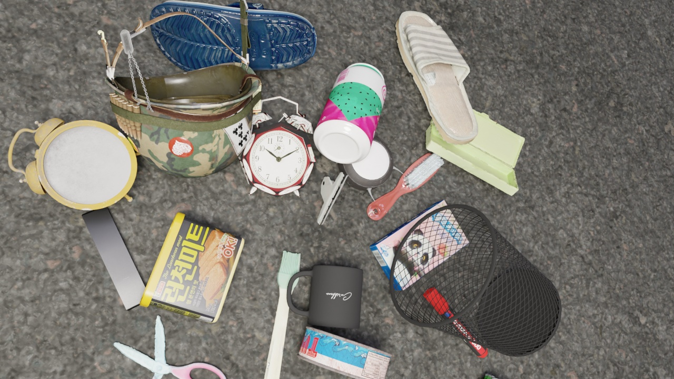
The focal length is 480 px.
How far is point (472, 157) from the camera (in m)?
0.855
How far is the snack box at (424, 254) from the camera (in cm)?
81.4
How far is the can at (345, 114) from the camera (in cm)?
77.0
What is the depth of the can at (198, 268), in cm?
67.8
